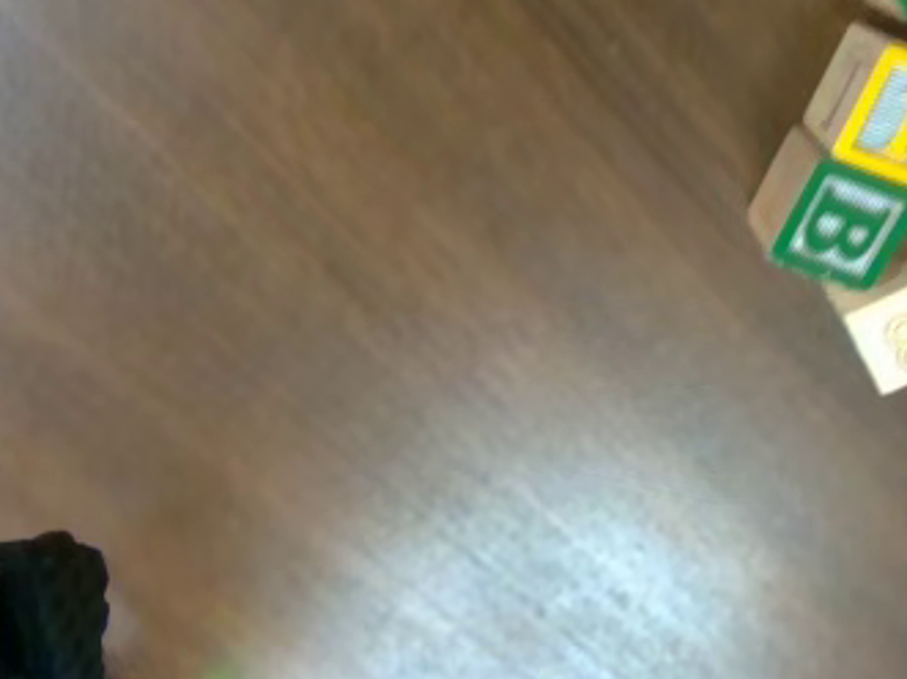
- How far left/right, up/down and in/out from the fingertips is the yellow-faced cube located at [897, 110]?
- Right: 8.6 centimetres, up: 1.1 centimetres and forward: 13.8 centimetres
